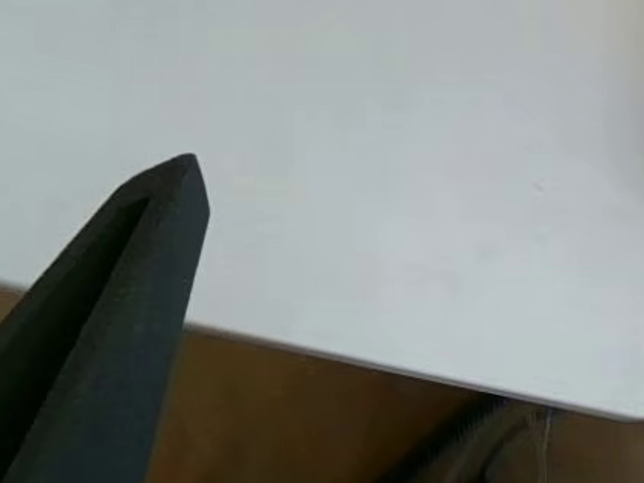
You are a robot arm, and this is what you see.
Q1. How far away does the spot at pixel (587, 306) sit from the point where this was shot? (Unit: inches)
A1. 17.9 in

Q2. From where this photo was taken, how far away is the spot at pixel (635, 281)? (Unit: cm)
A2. 46.1 cm

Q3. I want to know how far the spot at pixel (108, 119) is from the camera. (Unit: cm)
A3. 43.9 cm

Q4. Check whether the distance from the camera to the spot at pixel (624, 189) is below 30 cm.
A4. No

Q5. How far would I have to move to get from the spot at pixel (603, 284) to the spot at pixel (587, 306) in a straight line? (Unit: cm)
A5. 1.4 cm

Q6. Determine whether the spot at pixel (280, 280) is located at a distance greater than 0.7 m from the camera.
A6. No

